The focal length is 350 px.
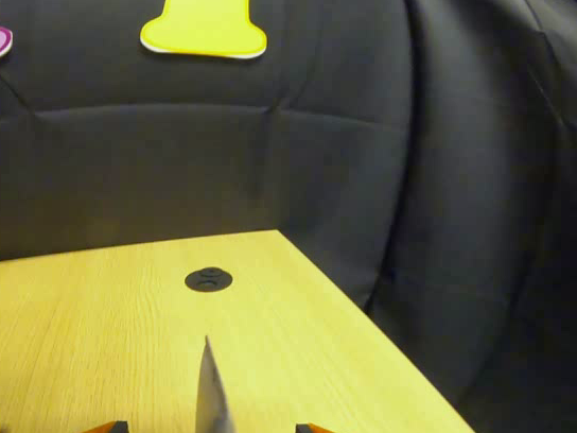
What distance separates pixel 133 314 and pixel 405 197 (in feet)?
1.733

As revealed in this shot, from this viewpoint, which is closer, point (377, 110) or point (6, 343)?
point (6, 343)

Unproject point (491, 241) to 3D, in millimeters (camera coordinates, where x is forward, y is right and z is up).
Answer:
(507, 351, -24)

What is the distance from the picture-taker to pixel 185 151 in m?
0.441

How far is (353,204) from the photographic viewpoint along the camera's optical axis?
60.1 cm

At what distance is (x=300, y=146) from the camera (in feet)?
1.701

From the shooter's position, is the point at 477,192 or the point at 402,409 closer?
the point at 402,409

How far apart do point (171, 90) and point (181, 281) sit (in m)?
0.278

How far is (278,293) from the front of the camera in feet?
1.203

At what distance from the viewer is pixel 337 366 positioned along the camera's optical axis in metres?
0.253

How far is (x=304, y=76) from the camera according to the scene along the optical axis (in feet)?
1.557

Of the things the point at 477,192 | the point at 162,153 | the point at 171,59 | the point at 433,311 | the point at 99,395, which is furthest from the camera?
the point at 433,311

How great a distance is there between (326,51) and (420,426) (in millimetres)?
535

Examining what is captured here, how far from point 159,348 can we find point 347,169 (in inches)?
17.24

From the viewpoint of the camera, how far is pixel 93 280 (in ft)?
1.169

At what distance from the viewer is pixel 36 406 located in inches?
6.24

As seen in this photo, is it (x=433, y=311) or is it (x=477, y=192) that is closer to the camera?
(x=477, y=192)

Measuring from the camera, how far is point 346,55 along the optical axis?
49.0 cm

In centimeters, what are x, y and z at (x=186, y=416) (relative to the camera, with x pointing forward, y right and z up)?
(18.4, -6.4, -15.1)

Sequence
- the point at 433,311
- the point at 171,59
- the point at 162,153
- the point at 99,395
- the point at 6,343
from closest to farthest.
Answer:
1. the point at 99,395
2. the point at 6,343
3. the point at 171,59
4. the point at 162,153
5. the point at 433,311

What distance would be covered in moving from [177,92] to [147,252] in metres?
0.255

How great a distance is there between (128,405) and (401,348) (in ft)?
1.974

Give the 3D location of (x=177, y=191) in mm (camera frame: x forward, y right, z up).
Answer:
(462, -153, 43)
